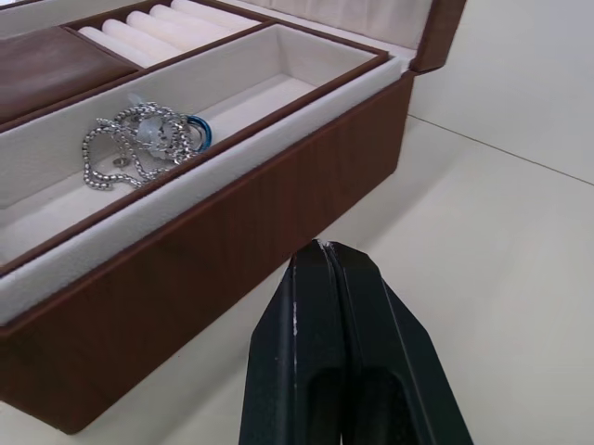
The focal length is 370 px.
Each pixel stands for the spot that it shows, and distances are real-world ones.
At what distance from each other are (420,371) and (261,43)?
20.2 centimetres

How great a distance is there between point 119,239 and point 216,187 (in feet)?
0.104

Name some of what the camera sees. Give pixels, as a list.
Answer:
- blue ring (206, 133)

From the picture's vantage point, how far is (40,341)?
9.1cm

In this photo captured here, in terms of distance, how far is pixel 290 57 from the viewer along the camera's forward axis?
0.714 feet

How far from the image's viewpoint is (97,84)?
164 millimetres

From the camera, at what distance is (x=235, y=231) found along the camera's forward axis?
0.124 meters

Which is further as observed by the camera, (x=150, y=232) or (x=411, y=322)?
(x=150, y=232)

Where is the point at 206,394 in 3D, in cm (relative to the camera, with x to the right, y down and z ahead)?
(-3.1, 6.1, 12.5)

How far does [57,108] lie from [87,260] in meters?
0.090

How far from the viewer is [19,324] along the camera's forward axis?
0.086 meters

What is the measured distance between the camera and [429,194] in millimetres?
192

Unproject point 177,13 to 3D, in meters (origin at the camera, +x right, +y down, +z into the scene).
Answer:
(-0.081, -0.141, 0.245)

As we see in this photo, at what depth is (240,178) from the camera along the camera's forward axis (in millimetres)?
117

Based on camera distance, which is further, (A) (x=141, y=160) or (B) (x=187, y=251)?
(A) (x=141, y=160)

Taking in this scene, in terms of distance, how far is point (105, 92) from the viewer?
15.7 cm

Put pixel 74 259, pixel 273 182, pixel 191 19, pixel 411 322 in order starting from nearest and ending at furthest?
pixel 411 322 → pixel 74 259 → pixel 273 182 → pixel 191 19

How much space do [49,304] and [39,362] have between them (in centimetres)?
1.7
